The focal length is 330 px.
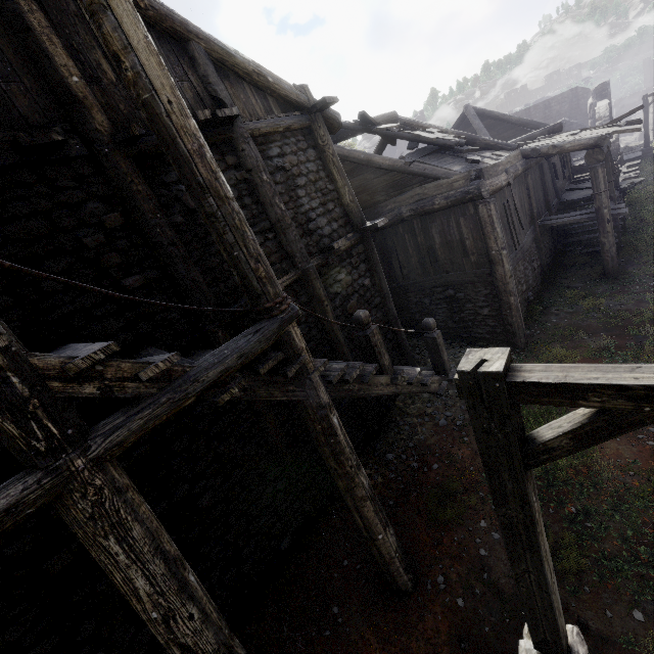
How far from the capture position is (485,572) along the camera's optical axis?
531cm

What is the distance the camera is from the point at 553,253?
14.8m

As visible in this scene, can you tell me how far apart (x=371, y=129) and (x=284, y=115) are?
16.4 feet

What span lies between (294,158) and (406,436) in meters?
7.14

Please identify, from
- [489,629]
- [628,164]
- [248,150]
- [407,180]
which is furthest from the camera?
[628,164]

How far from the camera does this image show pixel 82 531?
2457 millimetres

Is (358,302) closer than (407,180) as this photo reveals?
Yes

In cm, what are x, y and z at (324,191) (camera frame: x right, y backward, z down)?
(-6, -781, -323)

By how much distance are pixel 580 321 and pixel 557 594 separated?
984 centimetres

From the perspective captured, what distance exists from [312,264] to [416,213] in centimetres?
524

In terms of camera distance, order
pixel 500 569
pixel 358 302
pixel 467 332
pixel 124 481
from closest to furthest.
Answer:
pixel 124 481
pixel 500 569
pixel 358 302
pixel 467 332

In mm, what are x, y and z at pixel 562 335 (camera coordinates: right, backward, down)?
(7327, -10172, 270)

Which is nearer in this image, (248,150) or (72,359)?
(72,359)

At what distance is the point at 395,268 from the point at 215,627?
1073cm

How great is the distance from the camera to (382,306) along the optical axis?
30.5 ft

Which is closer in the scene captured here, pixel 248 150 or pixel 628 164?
pixel 248 150

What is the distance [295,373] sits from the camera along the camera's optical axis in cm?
402

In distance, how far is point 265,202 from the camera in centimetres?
645

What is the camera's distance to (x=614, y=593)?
180 inches

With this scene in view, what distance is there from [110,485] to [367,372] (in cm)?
336

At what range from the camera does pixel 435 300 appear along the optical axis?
11.5 meters

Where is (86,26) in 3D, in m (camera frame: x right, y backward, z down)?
(-3.37, -4.57, -4.21)

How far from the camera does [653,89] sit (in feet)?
183
